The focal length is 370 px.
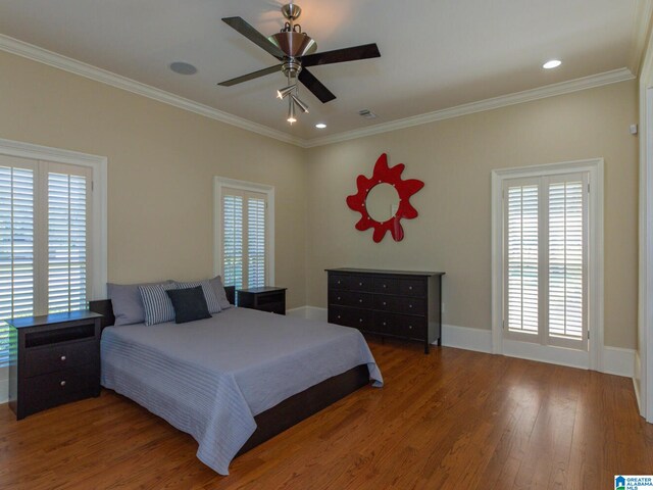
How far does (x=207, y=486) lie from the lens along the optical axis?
2.06 m

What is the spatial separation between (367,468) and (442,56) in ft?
11.2

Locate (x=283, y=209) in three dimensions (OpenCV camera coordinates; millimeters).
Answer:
(-688, -559, 5848)

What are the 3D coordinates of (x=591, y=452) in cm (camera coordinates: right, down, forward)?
(171, 134, 238)

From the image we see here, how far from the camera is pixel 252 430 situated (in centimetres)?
231

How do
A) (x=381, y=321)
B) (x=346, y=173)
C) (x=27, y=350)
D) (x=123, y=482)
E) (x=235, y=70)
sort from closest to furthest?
(x=123, y=482)
(x=27, y=350)
(x=235, y=70)
(x=381, y=321)
(x=346, y=173)

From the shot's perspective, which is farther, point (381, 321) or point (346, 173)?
point (346, 173)

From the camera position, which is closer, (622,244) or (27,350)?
(27,350)

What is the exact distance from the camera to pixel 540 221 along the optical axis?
4145 mm

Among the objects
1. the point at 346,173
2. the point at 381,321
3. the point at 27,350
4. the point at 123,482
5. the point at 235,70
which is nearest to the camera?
the point at 123,482

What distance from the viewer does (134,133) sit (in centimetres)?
402

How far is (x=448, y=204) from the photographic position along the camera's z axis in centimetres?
481

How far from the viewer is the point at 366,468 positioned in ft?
7.38

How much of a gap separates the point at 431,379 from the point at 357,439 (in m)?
1.37

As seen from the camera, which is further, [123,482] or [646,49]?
[646,49]

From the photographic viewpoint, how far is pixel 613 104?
3754 mm

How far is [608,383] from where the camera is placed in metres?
3.51

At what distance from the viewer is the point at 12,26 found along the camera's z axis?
2926 millimetres

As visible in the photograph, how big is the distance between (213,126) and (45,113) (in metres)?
1.85

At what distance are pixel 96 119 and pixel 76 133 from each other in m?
0.25

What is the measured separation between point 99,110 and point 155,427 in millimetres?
3080

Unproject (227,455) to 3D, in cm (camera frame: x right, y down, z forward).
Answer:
(-59, 125, 219)

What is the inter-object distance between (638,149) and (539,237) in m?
1.19
